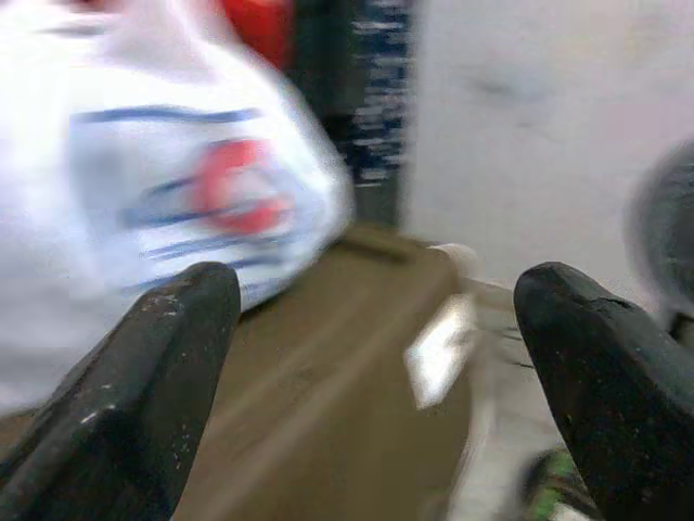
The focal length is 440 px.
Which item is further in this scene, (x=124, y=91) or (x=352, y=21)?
(x=352, y=21)

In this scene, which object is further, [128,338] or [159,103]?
[159,103]

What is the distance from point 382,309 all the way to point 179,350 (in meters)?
0.263

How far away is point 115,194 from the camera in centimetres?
24.0

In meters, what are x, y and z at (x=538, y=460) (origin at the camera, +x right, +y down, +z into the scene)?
(0.356, 0.378, 0.834)

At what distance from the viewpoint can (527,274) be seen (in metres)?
0.100

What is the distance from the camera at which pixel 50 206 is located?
228mm

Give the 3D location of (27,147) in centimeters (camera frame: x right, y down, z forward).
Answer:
(-16.2, -5.8, 21.9)

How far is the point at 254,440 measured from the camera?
223mm

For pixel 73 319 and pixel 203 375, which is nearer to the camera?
pixel 203 375

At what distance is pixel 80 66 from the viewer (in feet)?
0.750

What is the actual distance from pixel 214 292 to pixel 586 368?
69 millimetres

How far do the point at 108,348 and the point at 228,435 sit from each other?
171 millimetres

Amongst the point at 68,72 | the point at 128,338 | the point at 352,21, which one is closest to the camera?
the point at 128,338

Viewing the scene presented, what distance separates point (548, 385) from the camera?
88 mm

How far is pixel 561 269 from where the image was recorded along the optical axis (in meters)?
0.091

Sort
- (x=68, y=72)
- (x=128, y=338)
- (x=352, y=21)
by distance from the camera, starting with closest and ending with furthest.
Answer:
(x=128, y=338) → (x=68, y=72) → (x=352, y=21)

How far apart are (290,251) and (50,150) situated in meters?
0.157

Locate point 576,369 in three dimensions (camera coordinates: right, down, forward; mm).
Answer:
(39, 19, 77)

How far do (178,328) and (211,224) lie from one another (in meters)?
0.222

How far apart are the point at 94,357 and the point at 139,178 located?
0.672 ft

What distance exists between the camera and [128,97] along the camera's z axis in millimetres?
232

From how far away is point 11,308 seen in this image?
217 millimetres
